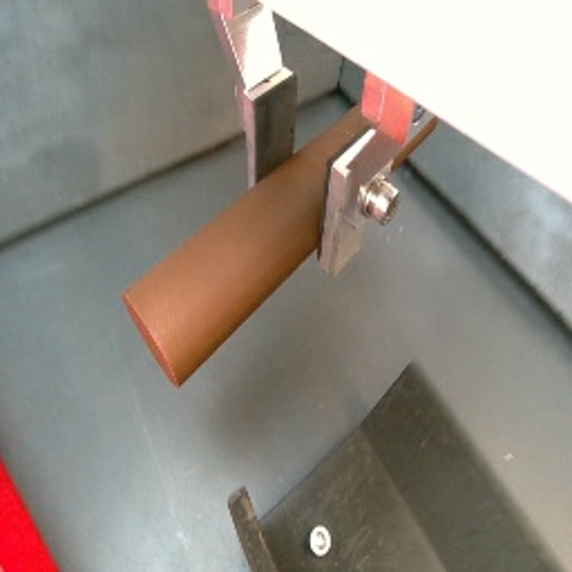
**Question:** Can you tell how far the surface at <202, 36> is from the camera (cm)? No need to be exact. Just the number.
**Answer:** 28

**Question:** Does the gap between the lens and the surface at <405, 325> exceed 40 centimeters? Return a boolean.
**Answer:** false

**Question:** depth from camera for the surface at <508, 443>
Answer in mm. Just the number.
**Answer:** 199

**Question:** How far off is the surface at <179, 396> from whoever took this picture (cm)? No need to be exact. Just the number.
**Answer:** 20

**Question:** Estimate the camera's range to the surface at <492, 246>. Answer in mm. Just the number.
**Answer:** 255

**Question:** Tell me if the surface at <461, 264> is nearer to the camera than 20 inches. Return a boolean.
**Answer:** true

